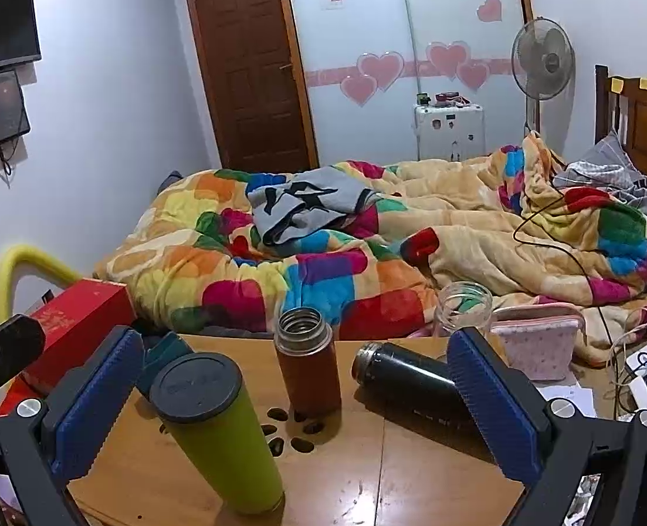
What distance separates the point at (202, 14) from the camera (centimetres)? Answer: 231.4 cm
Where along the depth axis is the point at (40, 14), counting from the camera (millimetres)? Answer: 993 mm
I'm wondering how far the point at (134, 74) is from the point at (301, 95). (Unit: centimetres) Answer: 109.1 cm
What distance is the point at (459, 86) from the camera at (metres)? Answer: 1.923 m
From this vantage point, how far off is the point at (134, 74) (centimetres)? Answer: 183.9 cm
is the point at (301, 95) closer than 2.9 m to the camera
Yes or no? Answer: yes
